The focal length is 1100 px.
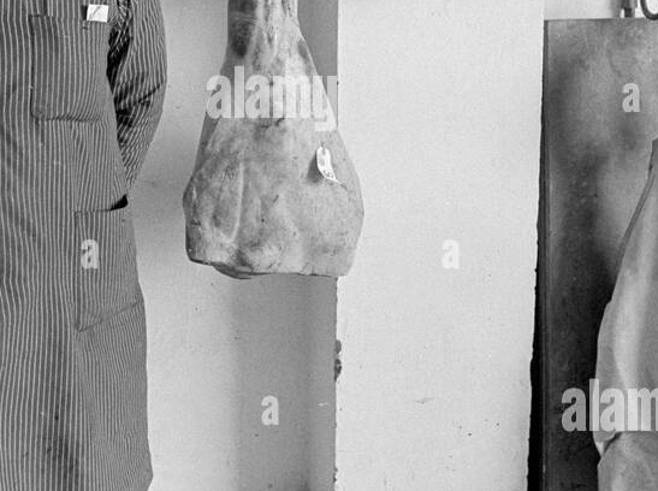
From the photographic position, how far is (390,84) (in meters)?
2.02

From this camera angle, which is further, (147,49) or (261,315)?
(261,315)

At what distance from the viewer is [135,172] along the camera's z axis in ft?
5.73

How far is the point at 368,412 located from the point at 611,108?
29.8 inches

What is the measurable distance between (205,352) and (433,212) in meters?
0.53

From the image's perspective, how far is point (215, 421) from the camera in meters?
2.24

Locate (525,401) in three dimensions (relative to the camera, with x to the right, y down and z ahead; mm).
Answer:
(383, 303, 2221)

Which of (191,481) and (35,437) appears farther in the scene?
(191,481)

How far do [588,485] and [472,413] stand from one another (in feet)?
1.01

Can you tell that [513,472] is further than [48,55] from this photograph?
Yes

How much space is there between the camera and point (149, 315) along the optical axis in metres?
2.14

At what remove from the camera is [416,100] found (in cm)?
204

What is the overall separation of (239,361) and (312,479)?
0.29 m

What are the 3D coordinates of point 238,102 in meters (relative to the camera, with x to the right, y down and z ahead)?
(-0.15, -0.23, 1.77)

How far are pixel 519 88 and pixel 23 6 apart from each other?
3.34 ft

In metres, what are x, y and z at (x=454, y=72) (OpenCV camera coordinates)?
(0.23, -0.32, 2.05)

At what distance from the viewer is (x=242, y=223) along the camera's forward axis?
1.78 m

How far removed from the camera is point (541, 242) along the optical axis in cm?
220

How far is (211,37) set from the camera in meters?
2.06

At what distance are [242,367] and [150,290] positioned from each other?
249mm

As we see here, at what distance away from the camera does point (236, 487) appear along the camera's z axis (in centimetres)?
227
